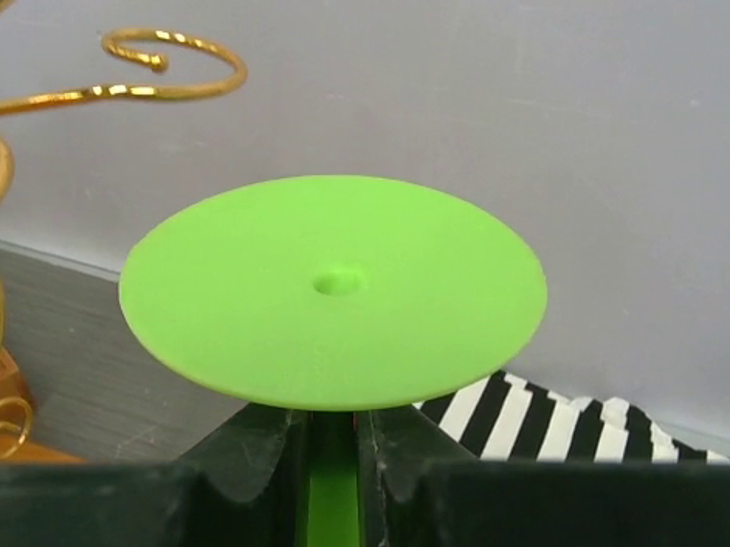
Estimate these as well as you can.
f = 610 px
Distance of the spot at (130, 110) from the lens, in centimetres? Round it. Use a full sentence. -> The camera sees the spot at (130, 110) at a depth of 50 cm.
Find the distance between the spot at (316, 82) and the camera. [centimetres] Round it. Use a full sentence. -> The camera is separated from the spot at (316, 82) by 43 cm.
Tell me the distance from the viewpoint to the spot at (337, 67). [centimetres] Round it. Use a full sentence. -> The distance between the lens and the spot at (337, 67) is 42 cm.
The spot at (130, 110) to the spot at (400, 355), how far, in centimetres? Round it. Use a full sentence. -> distance from the spot at (130, 110) to the spot at (400, 355) is roughly 48 cm
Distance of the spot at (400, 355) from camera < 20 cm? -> yes
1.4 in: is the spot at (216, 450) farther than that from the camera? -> yes
